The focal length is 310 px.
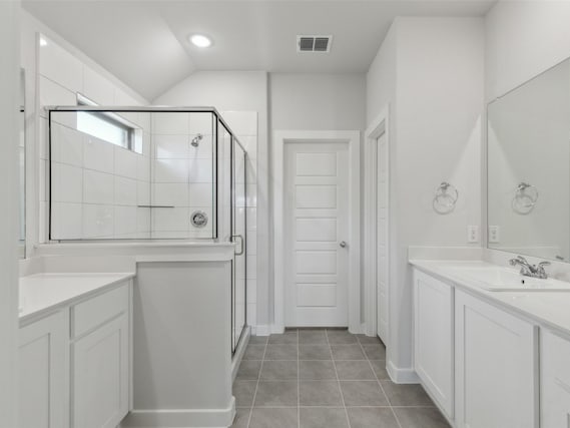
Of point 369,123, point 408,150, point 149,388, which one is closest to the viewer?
point 149,388

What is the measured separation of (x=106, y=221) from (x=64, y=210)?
37cm

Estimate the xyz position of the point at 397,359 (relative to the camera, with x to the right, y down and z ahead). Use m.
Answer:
(0.83, 1.07, 2.26)

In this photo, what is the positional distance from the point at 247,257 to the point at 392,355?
1.56 m

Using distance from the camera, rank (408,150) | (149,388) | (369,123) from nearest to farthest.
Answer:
(149,388)
(408,150)
(369,123)

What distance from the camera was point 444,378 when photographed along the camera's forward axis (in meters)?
1.72

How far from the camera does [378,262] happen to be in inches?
119

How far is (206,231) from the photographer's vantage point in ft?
6.73

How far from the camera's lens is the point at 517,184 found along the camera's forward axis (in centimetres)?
192

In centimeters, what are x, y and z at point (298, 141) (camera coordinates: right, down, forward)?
(14, -77, 332)

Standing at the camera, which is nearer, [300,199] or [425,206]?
[425,206]

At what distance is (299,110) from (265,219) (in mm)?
1185

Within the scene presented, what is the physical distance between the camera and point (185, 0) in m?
2.23

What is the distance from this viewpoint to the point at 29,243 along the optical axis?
1.78 metres

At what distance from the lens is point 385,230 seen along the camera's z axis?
111 inches

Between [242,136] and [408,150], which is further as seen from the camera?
[242,136]

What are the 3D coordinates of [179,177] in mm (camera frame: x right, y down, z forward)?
(-891, -307, 2679)

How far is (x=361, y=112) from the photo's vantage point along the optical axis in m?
3.24

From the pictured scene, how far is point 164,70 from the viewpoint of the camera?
9.55 ft

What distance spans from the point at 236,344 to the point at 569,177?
2.47m

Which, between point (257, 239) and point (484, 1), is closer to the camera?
point (484, 1)

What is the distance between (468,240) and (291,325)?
6.47ft

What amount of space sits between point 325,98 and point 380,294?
6.77 ft
